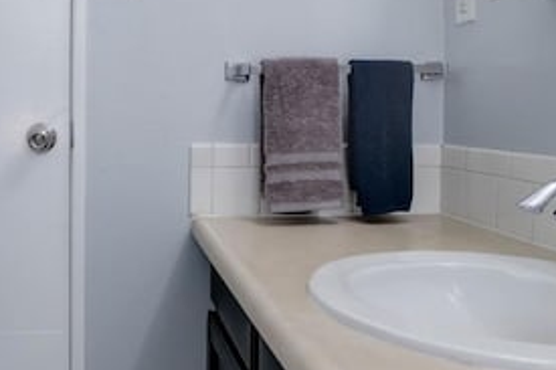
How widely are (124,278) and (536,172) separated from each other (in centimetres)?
85

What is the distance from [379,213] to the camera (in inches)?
51.3

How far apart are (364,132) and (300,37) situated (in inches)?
10.3

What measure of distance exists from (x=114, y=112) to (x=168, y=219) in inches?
10.7

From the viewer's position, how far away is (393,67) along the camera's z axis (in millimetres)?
1291

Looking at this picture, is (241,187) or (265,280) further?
(241,187)

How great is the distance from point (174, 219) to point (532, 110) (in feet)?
2.46

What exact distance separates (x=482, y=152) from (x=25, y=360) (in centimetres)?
109

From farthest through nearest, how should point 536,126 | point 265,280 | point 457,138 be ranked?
point 457,138, point 536,126, point 265,280

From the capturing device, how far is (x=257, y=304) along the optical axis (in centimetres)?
76

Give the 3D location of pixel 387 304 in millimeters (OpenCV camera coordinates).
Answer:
(153, 172, 909)

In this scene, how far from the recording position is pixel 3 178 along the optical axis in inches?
45.6

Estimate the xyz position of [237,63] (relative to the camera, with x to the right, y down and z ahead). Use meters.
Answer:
(-0.10, -0.28, 1.25)

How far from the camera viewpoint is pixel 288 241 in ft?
3.59

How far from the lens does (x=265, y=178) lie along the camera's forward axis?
1.21m

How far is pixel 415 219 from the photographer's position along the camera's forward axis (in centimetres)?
136

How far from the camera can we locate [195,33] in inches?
47.9

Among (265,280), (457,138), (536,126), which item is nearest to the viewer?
(265,280)

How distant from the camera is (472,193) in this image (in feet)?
4.29

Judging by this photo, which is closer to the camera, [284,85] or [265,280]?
[265,280]

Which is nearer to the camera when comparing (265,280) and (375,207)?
(265,280)

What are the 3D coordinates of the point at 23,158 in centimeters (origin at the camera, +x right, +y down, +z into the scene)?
(-57, -6, 116)

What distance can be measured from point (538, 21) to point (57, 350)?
3.93ft
